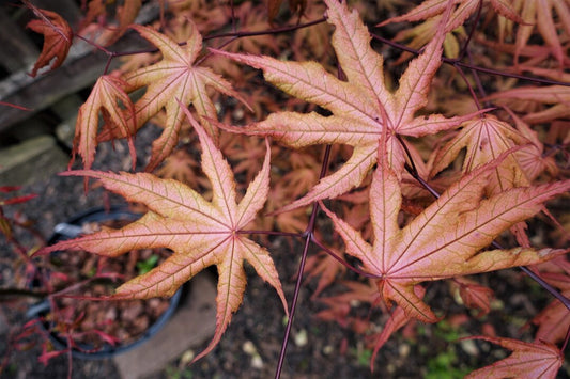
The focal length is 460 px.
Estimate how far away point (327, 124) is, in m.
0.17
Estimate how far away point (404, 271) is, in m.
0.17
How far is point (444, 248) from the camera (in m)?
0.16
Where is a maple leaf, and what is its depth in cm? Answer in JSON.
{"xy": [187, 232], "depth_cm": 17.6}
